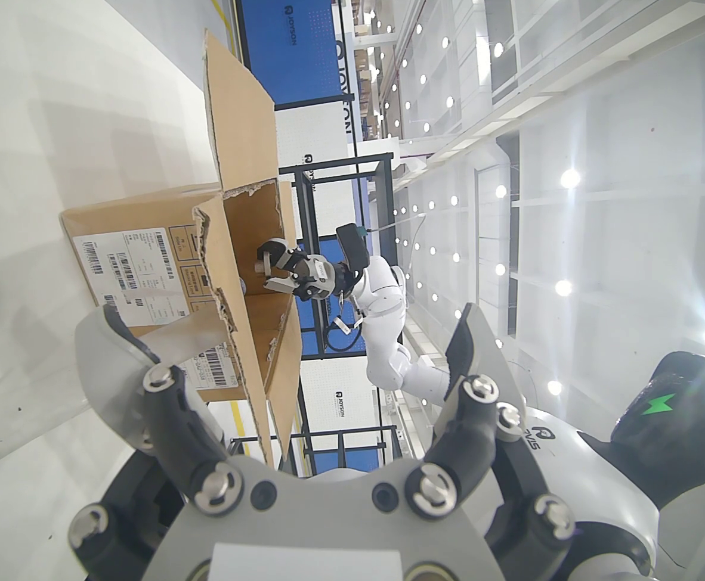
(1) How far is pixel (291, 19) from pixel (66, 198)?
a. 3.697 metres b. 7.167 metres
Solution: a
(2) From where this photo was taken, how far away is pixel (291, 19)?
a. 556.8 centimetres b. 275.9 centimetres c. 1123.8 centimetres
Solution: b
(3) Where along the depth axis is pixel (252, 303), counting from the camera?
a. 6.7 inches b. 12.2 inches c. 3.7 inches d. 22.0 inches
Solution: d
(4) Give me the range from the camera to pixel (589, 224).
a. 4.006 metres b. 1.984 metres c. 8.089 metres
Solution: a
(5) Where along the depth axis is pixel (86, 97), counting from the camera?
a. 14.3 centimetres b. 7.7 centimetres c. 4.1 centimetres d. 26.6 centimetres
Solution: d
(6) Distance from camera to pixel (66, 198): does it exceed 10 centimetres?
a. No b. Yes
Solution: b
